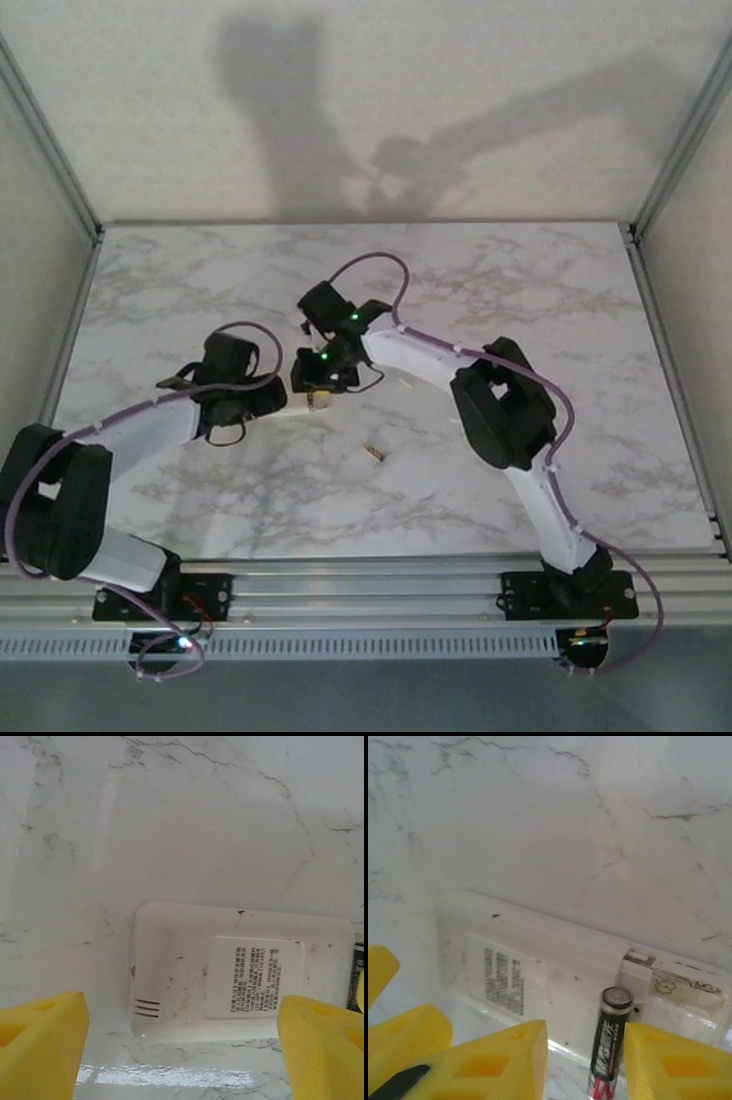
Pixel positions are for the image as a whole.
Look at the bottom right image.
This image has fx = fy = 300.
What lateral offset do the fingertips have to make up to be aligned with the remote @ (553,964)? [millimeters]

left: 12 millimeters

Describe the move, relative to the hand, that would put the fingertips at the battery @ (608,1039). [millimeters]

right: 7 millimeters, then down: 1 millimeter, then back: 1 millimeter

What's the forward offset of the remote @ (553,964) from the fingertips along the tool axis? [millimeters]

21 millimeters

